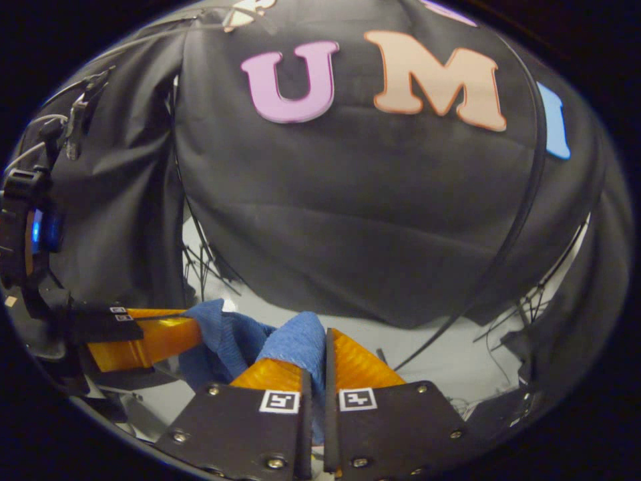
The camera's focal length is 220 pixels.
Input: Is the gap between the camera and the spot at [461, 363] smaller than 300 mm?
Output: no
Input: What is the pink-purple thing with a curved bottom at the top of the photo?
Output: It is a decorative letter U.
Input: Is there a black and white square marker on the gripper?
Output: Yes, there is.
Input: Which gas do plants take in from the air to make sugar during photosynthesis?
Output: Carbon dioxide.
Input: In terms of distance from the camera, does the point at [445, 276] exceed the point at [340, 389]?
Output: yes
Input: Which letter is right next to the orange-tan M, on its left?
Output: The letter U.
